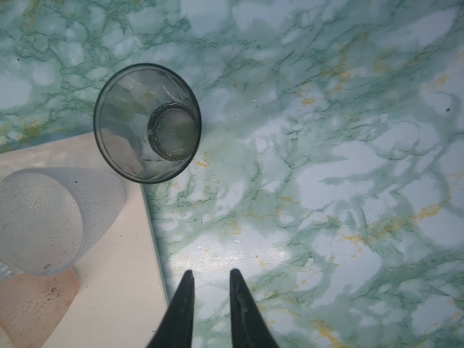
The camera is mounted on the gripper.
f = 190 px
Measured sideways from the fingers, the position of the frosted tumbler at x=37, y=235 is 144mm to the left.
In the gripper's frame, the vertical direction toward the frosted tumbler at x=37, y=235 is down.
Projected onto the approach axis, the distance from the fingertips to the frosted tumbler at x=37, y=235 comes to 63mm.
